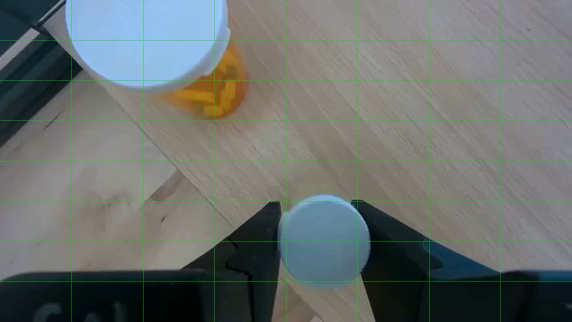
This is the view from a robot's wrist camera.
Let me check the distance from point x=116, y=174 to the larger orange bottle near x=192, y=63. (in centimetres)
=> 14.5
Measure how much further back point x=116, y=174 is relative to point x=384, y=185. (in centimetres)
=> 5.3
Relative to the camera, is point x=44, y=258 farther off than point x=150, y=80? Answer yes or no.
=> Yes.
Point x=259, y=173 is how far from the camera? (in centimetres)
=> 13.9
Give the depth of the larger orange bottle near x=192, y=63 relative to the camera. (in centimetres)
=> 7.9
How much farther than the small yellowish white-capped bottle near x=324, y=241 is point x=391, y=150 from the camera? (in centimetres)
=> 5.5
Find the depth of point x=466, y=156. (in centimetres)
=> 13.6
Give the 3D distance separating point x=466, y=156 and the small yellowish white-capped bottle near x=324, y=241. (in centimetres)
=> 9.5
